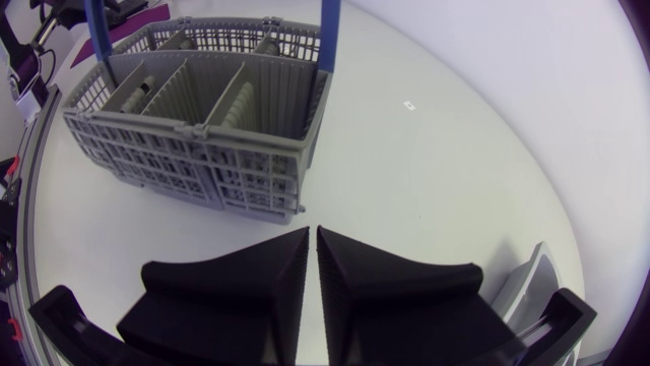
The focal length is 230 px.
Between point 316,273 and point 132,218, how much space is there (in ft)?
0.628

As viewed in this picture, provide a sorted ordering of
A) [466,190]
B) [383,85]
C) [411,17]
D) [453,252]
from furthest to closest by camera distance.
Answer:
[411,17] → [383,85] → [466,190] → [453,252]

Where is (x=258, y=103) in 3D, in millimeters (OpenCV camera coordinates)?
(-45, -54, 172)

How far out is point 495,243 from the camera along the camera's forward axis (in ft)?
0.726

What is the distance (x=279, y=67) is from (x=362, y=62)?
287 millimetres

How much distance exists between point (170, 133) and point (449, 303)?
12.9cm

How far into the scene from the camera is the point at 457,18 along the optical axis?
0.385m

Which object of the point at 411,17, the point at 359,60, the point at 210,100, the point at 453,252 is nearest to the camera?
the point at 210,100

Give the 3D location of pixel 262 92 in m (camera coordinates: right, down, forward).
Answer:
(-0.041, -0.061, 0.166)

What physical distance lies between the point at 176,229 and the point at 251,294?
7.55 inches

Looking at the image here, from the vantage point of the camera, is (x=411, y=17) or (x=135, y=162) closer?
(x=135, y=162)

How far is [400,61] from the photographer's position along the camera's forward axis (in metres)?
0.417

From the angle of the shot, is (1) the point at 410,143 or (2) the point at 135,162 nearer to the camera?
(2) the point at 135,162

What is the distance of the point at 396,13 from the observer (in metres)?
0.521

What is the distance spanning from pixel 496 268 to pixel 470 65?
45.9 centimetres

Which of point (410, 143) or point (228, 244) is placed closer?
point (228, 244)

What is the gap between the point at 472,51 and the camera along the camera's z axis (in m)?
0.397

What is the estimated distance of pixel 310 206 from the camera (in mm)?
218

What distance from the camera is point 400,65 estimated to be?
40.6 centimetres

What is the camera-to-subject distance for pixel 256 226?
0.199 metres

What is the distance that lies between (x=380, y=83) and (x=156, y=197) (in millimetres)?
355

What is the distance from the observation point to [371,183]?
24.2cm

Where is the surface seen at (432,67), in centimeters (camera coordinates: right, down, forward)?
(26.2, -23.4, 43.6)
